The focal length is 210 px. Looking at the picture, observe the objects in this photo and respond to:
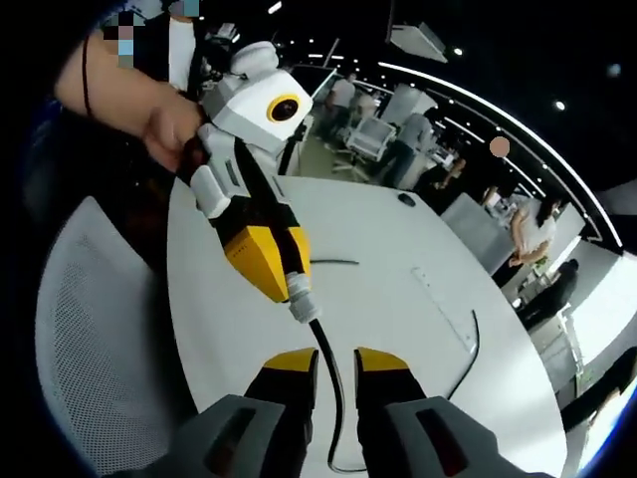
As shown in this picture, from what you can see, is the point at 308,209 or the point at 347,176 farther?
the point at 347,176

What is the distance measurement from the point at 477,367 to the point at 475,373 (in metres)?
0.025

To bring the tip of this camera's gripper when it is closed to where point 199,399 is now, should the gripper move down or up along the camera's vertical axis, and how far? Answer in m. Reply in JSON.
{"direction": "down", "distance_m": 0.130}

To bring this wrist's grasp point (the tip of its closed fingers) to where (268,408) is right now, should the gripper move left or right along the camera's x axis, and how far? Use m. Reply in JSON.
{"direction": "left", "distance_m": 0.022}

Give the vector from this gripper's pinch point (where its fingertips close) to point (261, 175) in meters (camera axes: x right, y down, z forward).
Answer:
(-0.055, -0.117, 0.024)

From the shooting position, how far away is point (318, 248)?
1.547 feet

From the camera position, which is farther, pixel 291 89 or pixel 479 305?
pixel 479 305

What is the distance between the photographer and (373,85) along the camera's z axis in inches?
151.64

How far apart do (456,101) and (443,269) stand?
16.230 feet

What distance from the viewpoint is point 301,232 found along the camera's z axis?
15.3 centimetres

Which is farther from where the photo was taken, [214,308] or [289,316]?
[289,316]

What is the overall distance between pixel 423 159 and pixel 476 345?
11.244 feet

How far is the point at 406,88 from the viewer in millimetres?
3507

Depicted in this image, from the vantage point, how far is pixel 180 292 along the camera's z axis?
0.873 ft

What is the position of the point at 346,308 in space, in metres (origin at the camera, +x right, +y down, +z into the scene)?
(0.035, 0.113, 0.384)

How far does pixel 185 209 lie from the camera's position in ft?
1.250

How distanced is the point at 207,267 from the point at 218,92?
292 millimetres

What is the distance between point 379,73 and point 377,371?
564.8 cm

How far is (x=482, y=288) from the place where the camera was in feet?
2.317

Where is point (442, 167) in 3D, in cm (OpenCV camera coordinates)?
(149.3, -104.7, 232.8)

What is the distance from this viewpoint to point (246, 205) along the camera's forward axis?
0.370 ft

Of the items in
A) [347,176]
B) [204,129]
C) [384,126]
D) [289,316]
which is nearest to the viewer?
[204,129]

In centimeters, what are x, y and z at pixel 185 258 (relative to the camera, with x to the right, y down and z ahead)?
(-25.0, 1.8, 30.9)

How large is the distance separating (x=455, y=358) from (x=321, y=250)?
16.58 inches

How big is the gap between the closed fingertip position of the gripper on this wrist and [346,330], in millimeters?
241

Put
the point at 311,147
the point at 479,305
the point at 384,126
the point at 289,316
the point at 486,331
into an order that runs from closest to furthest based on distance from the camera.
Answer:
the point at 289,316
the point at 486,331
the point at 479,305
the point at 384,126
the point at 311,147

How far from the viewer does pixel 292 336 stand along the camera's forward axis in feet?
0.994
